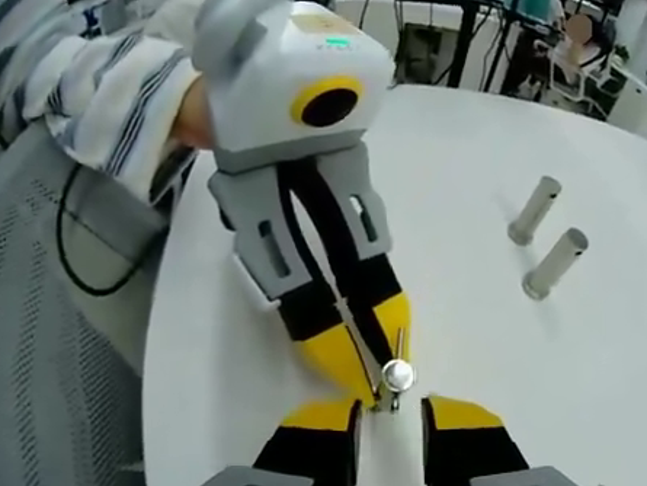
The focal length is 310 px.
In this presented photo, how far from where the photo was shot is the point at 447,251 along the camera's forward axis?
0.748ft

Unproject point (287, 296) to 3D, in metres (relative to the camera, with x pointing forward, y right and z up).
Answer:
(0.131, -0.016, -0.022)

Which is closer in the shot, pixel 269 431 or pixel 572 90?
pixel 269 431

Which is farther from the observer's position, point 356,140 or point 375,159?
point 375,159

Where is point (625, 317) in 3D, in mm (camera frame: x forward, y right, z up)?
(171, 269, -65)

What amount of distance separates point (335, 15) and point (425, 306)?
0.181 meters

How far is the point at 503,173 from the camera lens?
0.293 m

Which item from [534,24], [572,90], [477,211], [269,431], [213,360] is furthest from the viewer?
[572,90]

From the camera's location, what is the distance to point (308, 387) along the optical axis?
16.9 centimetres

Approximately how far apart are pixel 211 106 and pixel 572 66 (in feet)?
7.689

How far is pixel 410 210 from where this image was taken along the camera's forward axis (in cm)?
25.7

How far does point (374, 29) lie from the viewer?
5.065 feet

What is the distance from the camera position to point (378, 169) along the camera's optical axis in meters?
0.293

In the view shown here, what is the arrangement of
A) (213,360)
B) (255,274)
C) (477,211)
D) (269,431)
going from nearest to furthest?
1. (255,274)
2. (269,431)
3. (213,360)
4. (477,211)

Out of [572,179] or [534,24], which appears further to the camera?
[534,24]

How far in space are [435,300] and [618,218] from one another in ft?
0.979

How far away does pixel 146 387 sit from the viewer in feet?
0.550

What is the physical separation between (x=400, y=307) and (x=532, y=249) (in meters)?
0.168

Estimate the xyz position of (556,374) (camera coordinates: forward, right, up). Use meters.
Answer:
(0.155, 0.158, -0.092)

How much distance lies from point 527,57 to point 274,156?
2.346 metres

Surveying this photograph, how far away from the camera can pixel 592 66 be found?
1198 mm

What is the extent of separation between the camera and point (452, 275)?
21.3cm

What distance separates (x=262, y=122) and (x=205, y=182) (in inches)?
8.28
